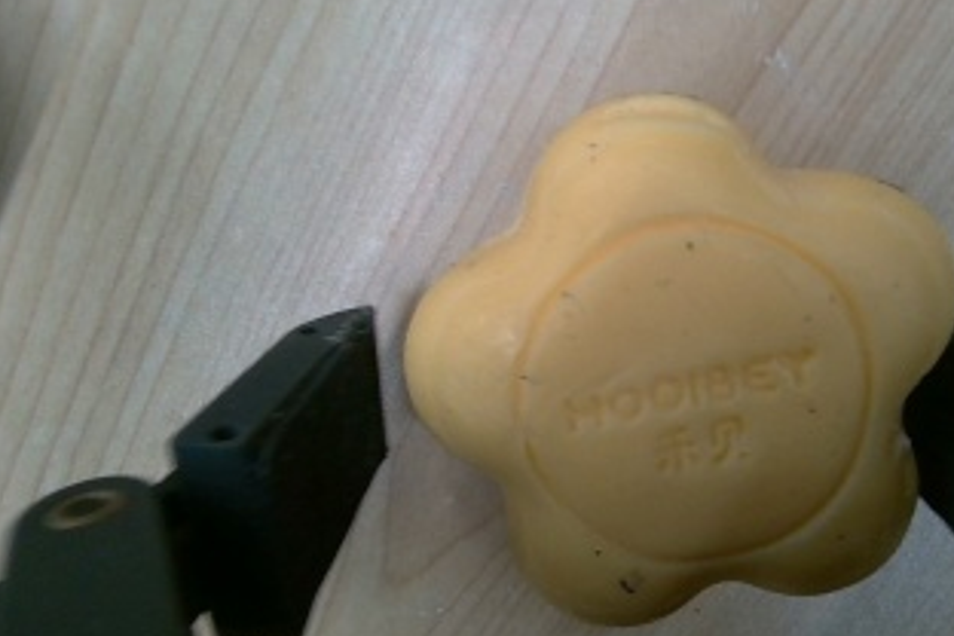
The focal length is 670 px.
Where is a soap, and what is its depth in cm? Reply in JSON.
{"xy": [674, 347], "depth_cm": 5.9}
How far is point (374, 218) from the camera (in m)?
0.103
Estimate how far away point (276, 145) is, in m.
0.102
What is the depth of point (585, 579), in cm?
6.5
